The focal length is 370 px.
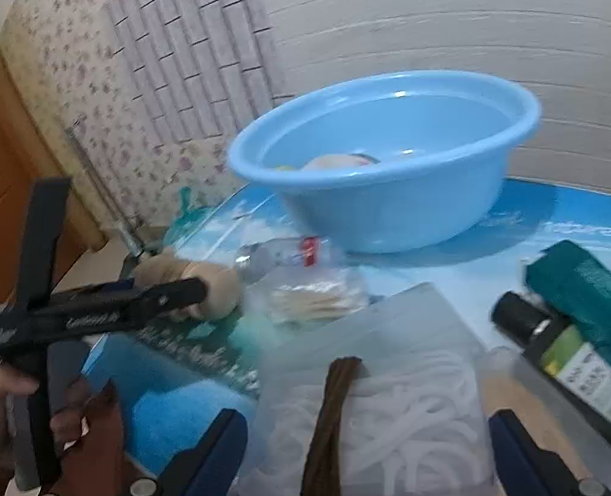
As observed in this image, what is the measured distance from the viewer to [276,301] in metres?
0.248

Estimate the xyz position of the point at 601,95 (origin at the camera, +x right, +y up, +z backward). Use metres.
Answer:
(0.540, 0.333, -0.501)

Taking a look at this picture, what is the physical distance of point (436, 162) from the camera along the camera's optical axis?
0.181m

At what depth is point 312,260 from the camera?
24.8cm

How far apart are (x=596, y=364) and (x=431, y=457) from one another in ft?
0.374

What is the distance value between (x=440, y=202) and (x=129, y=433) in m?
0.268

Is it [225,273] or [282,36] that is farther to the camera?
[282,36]

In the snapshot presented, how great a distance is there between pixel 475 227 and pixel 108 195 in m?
1.457

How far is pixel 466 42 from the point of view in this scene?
1.960 feet

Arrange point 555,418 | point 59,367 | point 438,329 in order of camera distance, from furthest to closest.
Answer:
point 59,367 → point 438,329 → point 555,418

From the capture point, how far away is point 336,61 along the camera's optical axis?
762 mm

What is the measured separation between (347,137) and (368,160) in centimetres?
12.4

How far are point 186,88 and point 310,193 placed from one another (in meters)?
0.971

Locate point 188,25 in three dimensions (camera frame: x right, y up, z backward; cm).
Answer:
(-34.3, 62.0, -85.1)

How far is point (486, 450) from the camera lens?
8.7 centimetres

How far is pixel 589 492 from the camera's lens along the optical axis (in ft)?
0.160

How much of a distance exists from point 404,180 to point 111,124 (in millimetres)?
1455

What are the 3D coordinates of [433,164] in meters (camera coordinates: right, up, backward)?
(0.065, 0.045, -0.182)

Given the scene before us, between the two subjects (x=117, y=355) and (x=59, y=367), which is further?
(x=117, y=355)

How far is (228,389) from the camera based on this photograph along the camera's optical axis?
8.88 inches

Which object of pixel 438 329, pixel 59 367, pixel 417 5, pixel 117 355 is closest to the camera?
pixel 438 329

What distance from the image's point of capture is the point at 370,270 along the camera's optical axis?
27.1 cm

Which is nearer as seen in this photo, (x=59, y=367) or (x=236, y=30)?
(x=59, y=367)
